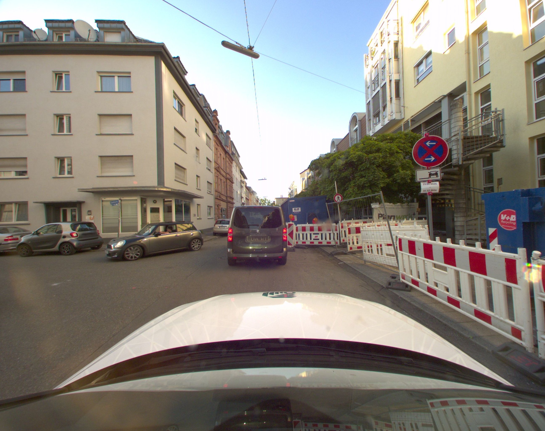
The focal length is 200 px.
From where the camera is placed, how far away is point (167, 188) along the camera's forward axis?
14.0 metres

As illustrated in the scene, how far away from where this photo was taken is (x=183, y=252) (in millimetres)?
9204

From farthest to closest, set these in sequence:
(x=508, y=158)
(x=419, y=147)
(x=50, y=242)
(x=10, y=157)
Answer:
1. (x=10, y=157)
2. (x=50, y=242)
3. (x=508, y=158)
4. (x=419, y=147)

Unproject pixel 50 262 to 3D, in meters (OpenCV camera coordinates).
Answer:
(-8.51, 1.79, 7.67)

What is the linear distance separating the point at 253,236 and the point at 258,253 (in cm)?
50

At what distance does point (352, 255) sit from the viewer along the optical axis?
6974 millimetres

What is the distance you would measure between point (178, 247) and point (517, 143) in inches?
564

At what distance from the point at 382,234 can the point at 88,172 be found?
17174 millimetres

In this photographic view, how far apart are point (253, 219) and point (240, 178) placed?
49547 millimetres

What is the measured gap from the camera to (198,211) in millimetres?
20755

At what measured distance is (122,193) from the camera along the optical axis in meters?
13.3

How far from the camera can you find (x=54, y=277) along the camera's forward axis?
5.77 meters

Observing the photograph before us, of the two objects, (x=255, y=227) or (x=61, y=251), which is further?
(x=61, y=251)

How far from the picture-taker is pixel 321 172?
1218 cm

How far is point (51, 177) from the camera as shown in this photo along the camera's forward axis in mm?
13117

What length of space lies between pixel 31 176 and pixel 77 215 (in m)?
3.37

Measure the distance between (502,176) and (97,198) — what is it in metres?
21.6

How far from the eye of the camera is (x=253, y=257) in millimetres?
5880

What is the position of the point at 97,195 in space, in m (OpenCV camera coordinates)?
(-11.59, -1.22, 13.20)

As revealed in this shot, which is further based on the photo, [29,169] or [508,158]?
[29,169]

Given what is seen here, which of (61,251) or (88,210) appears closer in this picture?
(61,251)

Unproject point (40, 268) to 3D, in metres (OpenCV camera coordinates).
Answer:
(-7.91, 1.78, 6.85)

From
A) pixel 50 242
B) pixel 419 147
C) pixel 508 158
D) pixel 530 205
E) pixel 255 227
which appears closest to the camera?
pixel 530 205
